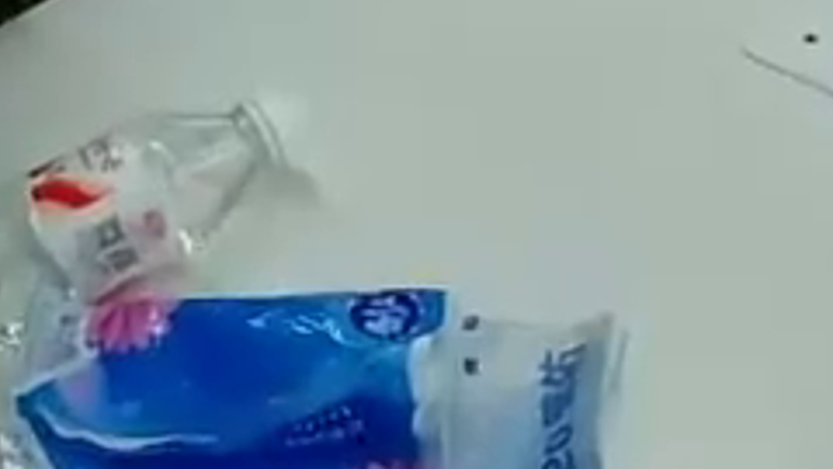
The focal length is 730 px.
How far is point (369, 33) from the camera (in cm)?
41.2
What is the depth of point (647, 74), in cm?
33.8
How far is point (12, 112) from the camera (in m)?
0.431
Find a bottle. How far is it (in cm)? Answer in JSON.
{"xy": [130, 203], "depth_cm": 27.1}
